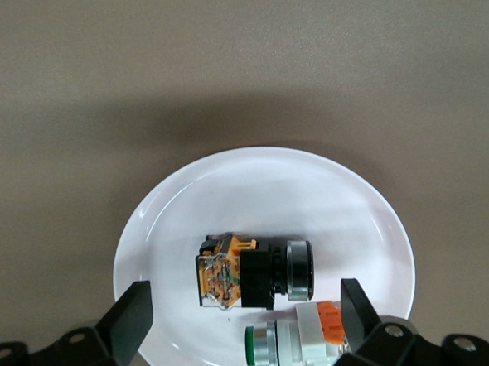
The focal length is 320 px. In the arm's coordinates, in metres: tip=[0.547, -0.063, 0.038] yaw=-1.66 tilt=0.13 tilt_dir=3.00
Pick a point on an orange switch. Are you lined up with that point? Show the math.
Orange switch: pixel (253, 273)
Going straight down, the gripper lands at: (247, 266)
Offset right in the picture ≈ 0.003 m
Offset up in the picture ≈ -0.004 m
Picture right, in the arm's axes = (cos(yaw), sin(yaw)) = (cos(-1.66), sin(-1.66)) = (-0.089, -0.996)
Picture up, in the arm's axes = (-sin(yaw), cos(yaw)) = (0.996, -0.089)
Move = offset right × picture right + offset up × picture up = 0.003 × (-0.089, -0.996) + (-0.004) × (0.996, -0.089) = (-0.004, -0.003) m
Goal = tip + move = (0.547, -0.063) + (-0.004, -0.003) = (0.543, -0.066) m
Distance to move = √((-0.004)² + (-0.003)²) = 0.005 m
Lined up (within 0.02 m)? 0.005 < 0.02, so yes
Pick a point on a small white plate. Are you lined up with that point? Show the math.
Small white plate: pixel (249, 189)
Going straight down, the gripper lands at: (247, 266)
Offset right in the picture ≈ 0.001 m
Offset up in the picture ≈ 0.038 m
Picture right, in the arm's axes = (cos(yaw), sin(yaw)) = (cos(-1.66), sin(-1.66)) = (-0.089, -0.996)
Picture up, in the arm's axes = (-sin(yaw), cos(yaw)) = (0.996, -0.089)
Move = offset right × picture right + offset up × picture up = 0.001 × (-0.089, -0.996) + 0.038 × (0.996, -0.089) = (0.038, -0.004) m
Goal = tip + move = (0.547, -0.063) + (0.038, -0.004) = (0.585, -0.067) m
Distance to move = √(0.038² + (-0.004)²) = 0.038 m
Lined up (within 0.02 m)? 0.038 ≥ 0.02, so no
